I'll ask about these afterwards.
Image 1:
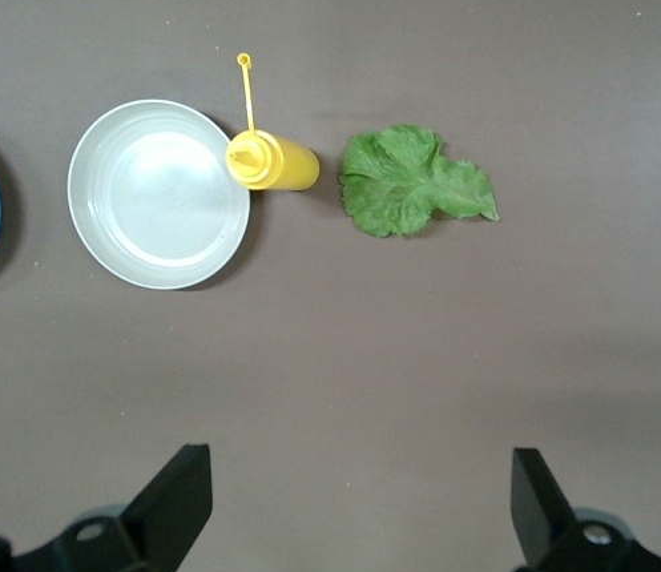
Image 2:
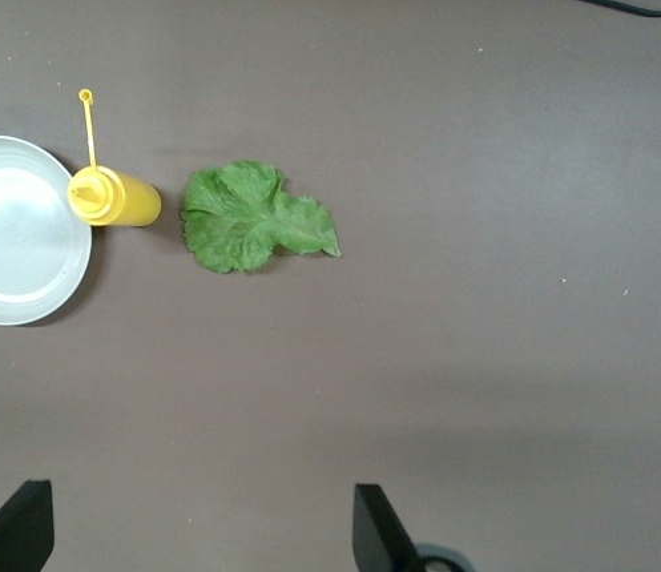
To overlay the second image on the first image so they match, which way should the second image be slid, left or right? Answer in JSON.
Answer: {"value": "right"}
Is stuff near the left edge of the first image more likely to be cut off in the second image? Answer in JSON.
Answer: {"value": "yes"}
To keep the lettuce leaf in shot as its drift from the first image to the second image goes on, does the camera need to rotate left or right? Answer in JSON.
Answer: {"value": "left"}
